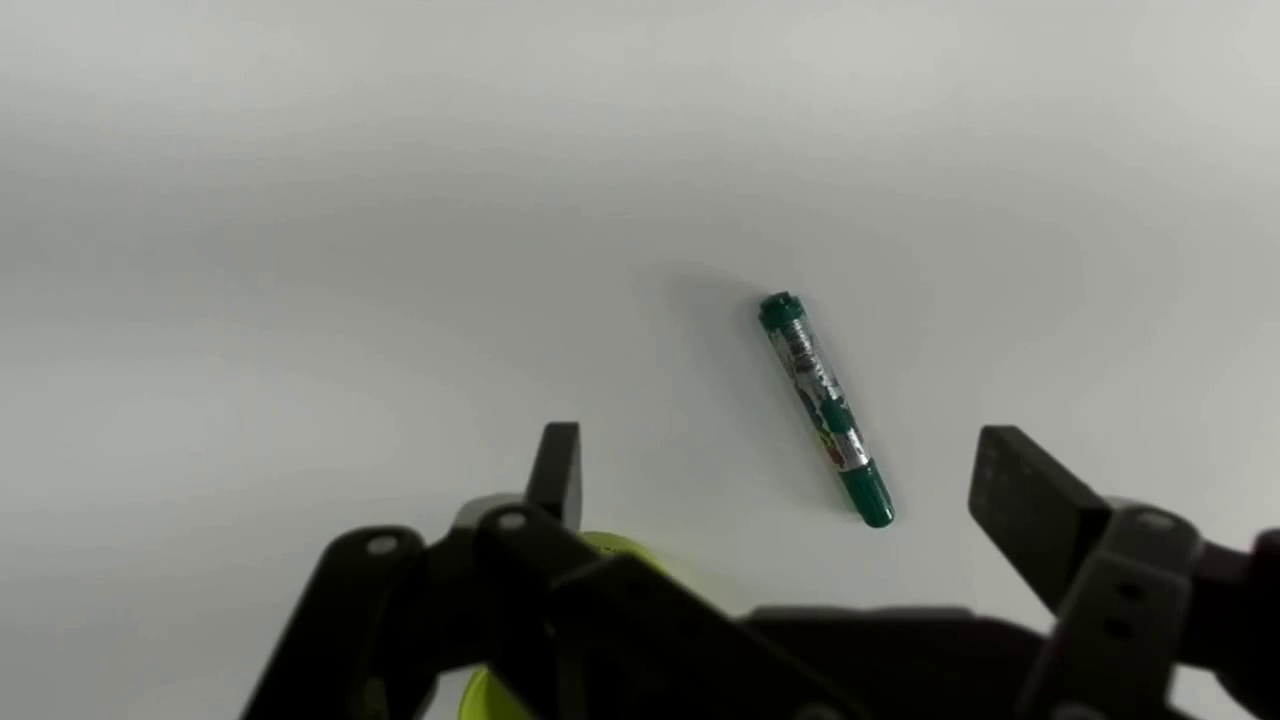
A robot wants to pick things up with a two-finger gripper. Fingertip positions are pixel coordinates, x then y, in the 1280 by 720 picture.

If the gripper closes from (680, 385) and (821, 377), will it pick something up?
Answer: No

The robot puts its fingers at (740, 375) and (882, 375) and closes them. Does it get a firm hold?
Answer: Yes

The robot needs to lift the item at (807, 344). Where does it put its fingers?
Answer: [[789, 430], [869, 391]]

